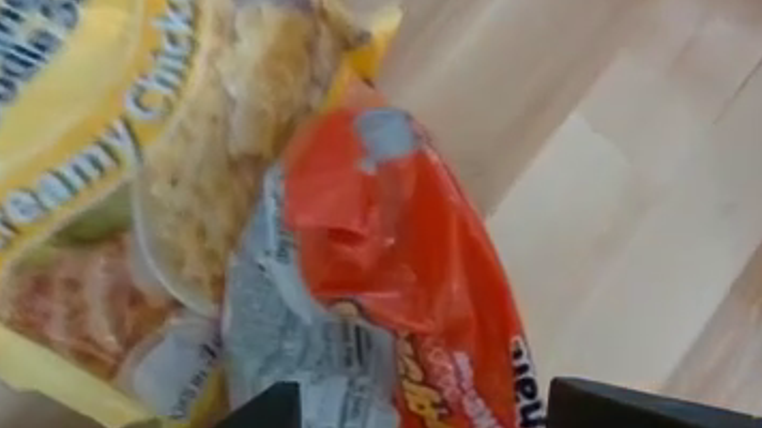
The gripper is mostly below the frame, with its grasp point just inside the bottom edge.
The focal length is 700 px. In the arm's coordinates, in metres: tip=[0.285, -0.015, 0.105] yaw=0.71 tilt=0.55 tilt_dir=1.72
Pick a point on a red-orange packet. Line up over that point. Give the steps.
Red-orange packet: at (407, 394)
Going straight down, the gripper lands at: (376, 407)
Error right in the picture ≈ 0.005 m
Error up in the picture ≈ 0.002 m
Picture right, in the arm's axes = (cos(yaw), sin(yaw)) = (cos(0.71), sin(0.71)) = (0.758, 0.652)
Picture up, in the arm's axes = (-sin(yaw), cos(yaw)) = (-0.652, 0.758)
Move = error right · picture right + error up · picture up = 0.005 · (0.758, 0.652) + 0.002 · (-0.652, 0.758) = (0.002, 0.005) m
New position = tip + move = (0.285, -0.015) + (0.002, 0.005) = (0.287, -0.010) m
Length of the move = √(0.002² + 0.005²) = 0.005 m
Lined up before moving (within 0.02 m)? 0.005 < 0.02, so yes
